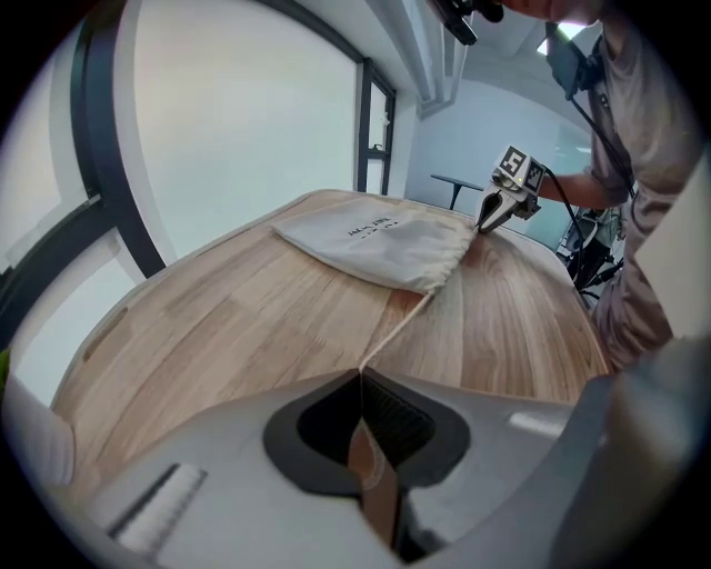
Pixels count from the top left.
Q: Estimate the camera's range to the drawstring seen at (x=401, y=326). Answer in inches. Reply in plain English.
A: From where the picture was taken, the drawstring seen at (x=401, y=326) is about 5.9 in away.
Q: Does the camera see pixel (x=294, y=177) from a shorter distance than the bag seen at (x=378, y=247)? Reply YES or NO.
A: NO
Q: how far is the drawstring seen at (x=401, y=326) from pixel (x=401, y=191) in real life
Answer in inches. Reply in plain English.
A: The direct distance between pixel (x=401, y=191) and the drawstring seen at (x=401, y=326) works out to 97.5 in.
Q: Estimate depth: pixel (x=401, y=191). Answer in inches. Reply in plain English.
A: Pixel (x=401, y=191) has a depth from the camera of 84.1 in.
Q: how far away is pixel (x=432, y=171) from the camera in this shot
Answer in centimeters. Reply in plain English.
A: The estimated depth of pixel (x=432, y=171) from the camera is 244.1 cm.
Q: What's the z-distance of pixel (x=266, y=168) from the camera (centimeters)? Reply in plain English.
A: From the lens, pixel (x=266, y=168) is about 64.5 cm away.
